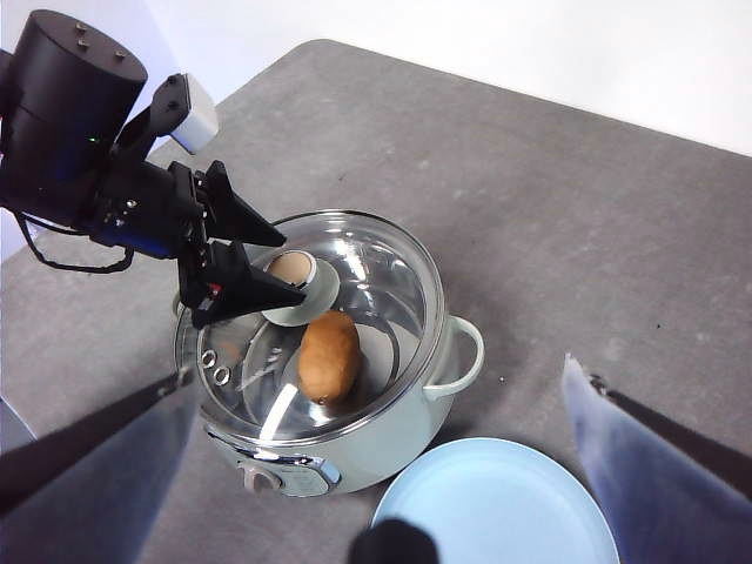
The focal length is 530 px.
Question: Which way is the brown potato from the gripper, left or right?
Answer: My answer: left.

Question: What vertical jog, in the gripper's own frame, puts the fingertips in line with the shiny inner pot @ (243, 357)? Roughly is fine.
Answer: Move 8 in down.

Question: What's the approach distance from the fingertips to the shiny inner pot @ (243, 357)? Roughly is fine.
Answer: 14 in forward.

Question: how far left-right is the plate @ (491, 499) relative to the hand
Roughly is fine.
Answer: 4 in to the right, roughly.

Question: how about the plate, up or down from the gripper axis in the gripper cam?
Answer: Camera frame says down.

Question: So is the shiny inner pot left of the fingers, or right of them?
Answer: Left.

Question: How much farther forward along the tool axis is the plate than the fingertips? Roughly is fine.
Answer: 10 in.

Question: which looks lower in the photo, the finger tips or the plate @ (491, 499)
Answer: The plate @ (491, 499) is lower in the photo.

